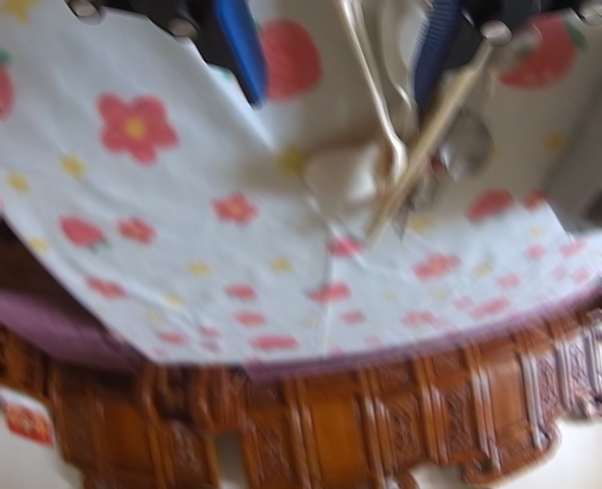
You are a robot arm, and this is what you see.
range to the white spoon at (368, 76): 159 millimetres
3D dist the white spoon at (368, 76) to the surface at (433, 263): 262 millimetres
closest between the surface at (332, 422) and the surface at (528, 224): The surface at (528, 224)
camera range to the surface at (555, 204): 259 millimetres
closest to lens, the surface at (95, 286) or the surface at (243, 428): The surface at (95, 286)
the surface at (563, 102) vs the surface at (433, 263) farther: The surface at (433, 263)
